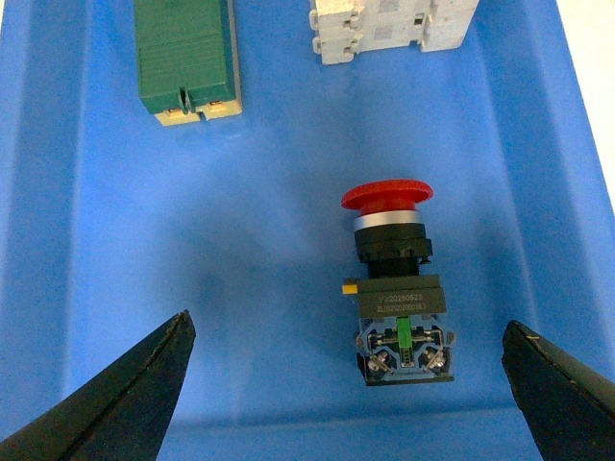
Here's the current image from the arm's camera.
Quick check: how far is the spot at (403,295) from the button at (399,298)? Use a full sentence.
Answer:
The Euclidean distance from the spot at (403,295) to the button at (399,298) measures 0.2 centimeters.
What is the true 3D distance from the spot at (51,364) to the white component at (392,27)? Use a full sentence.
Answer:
Measured point to point, the spot at (51,364) and the white component at (392,27) are 22.6 centimeters apart.
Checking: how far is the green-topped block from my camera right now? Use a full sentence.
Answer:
From the viewpoint of this photo, the green-topped block is 17.8 centimeters away.
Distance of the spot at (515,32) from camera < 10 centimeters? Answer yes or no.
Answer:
No.
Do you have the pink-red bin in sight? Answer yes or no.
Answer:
No.
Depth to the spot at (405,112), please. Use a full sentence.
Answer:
From the lens, the spot at (405,112) is about 19.4 centimeters away.
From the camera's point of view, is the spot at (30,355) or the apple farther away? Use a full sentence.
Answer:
The camera can't see the apple from here.
